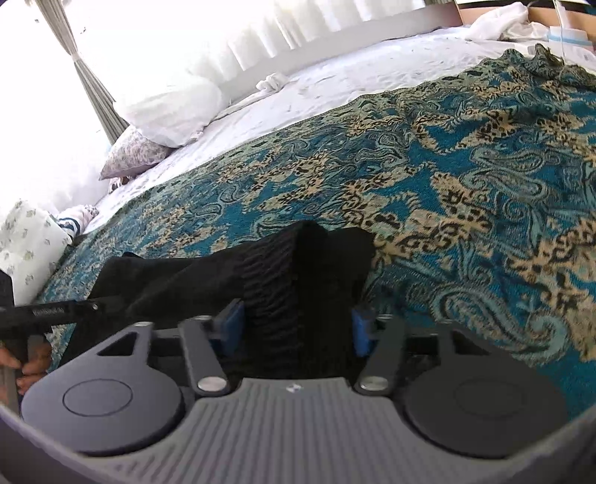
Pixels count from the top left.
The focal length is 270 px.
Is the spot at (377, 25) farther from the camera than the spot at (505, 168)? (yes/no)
Yes.
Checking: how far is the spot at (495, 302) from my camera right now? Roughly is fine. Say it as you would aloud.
Eleven centimetres.
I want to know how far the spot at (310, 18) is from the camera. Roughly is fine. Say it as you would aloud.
One hundred fifteen centimetres.
